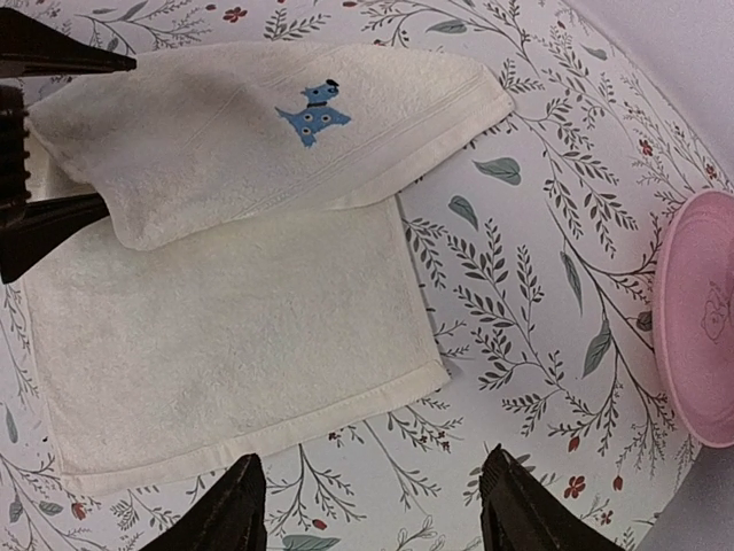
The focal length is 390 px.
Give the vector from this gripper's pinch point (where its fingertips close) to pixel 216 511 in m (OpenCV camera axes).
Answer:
(-0.032, -0.005, -0.029)

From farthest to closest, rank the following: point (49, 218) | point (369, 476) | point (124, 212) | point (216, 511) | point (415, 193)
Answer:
point (415, 193) > point (369, 476) > point (124, 212) > point (49, 218) > point (216, 511)

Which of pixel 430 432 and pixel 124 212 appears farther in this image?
pixel 430 432

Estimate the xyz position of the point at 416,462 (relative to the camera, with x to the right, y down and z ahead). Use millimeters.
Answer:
(26, 104, 197)

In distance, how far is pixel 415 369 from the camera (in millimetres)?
203

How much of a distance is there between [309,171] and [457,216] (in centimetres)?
8.8

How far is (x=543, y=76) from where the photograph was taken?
0.799ft

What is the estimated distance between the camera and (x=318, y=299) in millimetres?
205

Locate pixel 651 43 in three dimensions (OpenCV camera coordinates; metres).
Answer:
(0.259, -0.210, 0.249)

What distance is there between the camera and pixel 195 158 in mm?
201

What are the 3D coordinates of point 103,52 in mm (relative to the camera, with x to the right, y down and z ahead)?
(-120, -100, 129)

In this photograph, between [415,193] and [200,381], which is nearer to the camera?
[200,381]

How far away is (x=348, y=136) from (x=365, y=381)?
0.135 m

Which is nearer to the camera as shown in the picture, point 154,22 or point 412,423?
point 412,423

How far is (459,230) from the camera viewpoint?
218 millimetres

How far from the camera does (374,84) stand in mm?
224

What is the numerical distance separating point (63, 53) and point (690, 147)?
439 mm

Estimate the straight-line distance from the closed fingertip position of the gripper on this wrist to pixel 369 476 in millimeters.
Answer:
116

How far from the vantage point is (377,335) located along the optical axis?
0.669 feet

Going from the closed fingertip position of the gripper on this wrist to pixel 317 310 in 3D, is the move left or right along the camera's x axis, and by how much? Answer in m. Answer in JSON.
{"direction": "left", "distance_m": 0.029}

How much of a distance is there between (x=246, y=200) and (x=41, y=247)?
4.34 inches

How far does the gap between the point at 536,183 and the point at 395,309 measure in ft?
0.399

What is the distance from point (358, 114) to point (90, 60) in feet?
0.491

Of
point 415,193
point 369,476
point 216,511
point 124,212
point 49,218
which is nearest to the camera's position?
point 216,511

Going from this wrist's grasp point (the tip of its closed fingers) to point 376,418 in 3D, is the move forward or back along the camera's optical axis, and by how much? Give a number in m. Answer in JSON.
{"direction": "forward", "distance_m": 0.105}

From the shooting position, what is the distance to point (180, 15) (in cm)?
22.6

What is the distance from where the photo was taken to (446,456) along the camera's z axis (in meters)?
0.198
